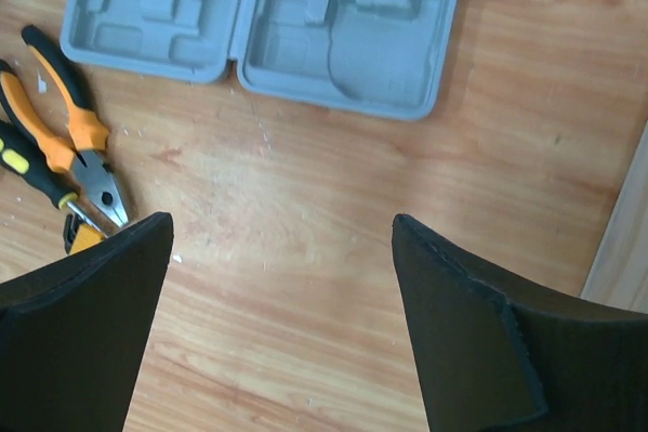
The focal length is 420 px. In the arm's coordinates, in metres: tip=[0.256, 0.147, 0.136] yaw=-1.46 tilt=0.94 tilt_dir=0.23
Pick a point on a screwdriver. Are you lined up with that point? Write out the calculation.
Screwdriver: at (10, 147)
Going straight down, the gripper lands at: (320, 211)
Gap right in the image ≈ -0.213 m
Gap up in the image ≈ 0.043 m
Image right, in the arm's axes = (cos(yaw), sin(yaw)) = (cos(-1.46), sin(-1.46)) = (0.111, -0.994)
Image up, in the arm's axes = (-sin(yaw), cos(yaw)) = (0.994, 0.111)
Move = gap right × image right + gap up × image up = -0.213 × (0.111, -0.994) + 0.043 × (0.994, 0.111) = (0.019, 0.216) m
New position = tip + move = (0.256, 0.147) + (0.019, 0.216) = (0.275, 0.363) m
Distance to move = √(0.019² + 0.216²) = 0.217 m
Lined up (within 0.02 m)? 0.217 ≥ 0.02, so no
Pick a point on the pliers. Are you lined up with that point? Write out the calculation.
Pliers: at (81, 160)
Going straight down, the gripper lands at: (320, 211)
Gap right in the image ≈ -0.163 m
Gap up in the image ≈ 0.034 m
Image right, in the arm's axes = (cos(yaw), sin(yaw)) = (cos(-1.46), sin(-1.46)) = (0.111, -0.994)
Image up, in the arm's axes = (-sin(yaw), cos(yaw)) = (0.994, 0.111)
Move = gap right × image right + gap up × image up = -0.163 × (0.111, -0.994) + 0.034 × (0.994, 0.111) = (0.016, 0.166) m
New position = tip + move = (0.256, 0.147) + (0.016, 0.166) = (0.272, 0.313) m
Distance to move = √(0.016² + 0.166²) = 0.167 m
Lined up (within 0.02 m)? 0.167 ≥ 0.02, so no
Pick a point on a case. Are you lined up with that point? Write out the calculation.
Case: at (329, 7)
Going straight down, the gripper lands at: (320, 211)
Gap right in the image ≈ 0.007 m
Gap up in the image ≈ 0.127 m
Image right, in the arm's axes = (cos(yaw), sin(yaw)) = (cos(-1.46), sin(-1.46)) = (0.111, -0.994)
Image up, in the arm's axes = (-sin(yaw), cos(yaw)) = (0.994, 0.111)
Move = gap right × image right + gap up × image up = 0.007 × (0.111, -0.994) + 0.127 × (0.994, 0.111) = (0.127, 0.007) m
New position = tip + move = (0.256, 0.147) + (0.127, 0.007) = (0.383, 0.154) m
Distance to move = √(0.127² + 0.007²) = 0.127 m
Lined up (within 0.02 m)? 0.127 ≥ 0.02, so no
